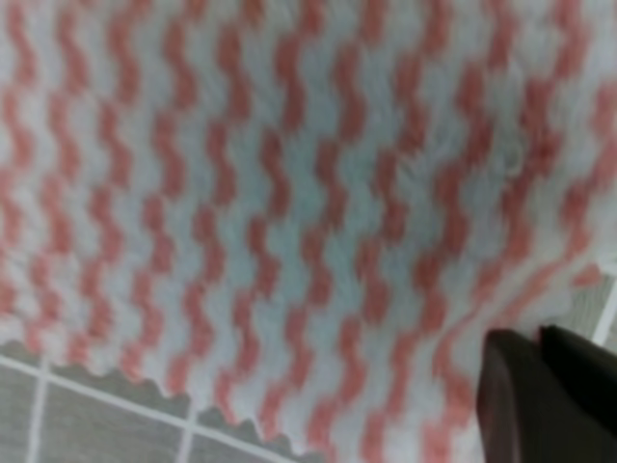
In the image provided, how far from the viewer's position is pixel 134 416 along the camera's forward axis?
0.653 ft

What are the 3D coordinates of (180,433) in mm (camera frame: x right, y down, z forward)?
(-39, 61, 195)

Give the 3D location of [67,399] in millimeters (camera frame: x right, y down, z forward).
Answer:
(-80, 52, 204)

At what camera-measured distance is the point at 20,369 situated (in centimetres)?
20.5

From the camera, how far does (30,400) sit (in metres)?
0.208

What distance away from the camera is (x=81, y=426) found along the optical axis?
0.205 metres

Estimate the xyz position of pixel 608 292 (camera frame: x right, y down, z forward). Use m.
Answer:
(0.083, 0.012, 0.158)

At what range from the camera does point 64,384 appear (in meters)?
0.203

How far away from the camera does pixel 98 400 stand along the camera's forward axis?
0.661ft

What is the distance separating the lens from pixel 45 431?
20.9 cm

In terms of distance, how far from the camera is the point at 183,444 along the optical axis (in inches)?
7.73

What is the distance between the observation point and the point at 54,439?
0.684ft
